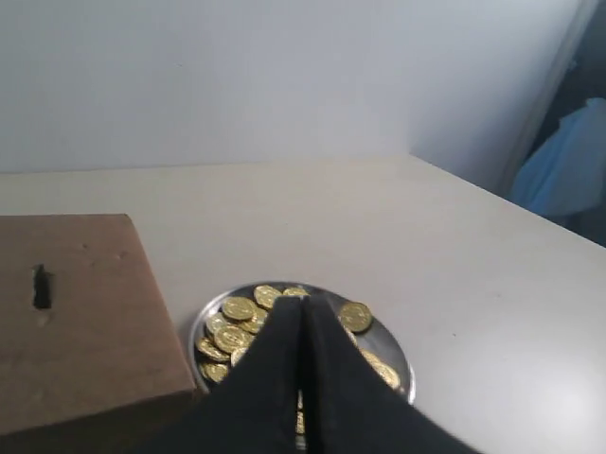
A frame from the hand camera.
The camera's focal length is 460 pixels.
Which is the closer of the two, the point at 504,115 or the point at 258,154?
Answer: The point at 258,154
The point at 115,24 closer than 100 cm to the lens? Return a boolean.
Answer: True
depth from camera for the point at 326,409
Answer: 6.9 cm
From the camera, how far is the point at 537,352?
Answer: 51.6 cm
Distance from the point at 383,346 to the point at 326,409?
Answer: 41.1 cm
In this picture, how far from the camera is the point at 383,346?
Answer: 45.8 cm
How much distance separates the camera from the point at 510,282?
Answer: 65.5 cm
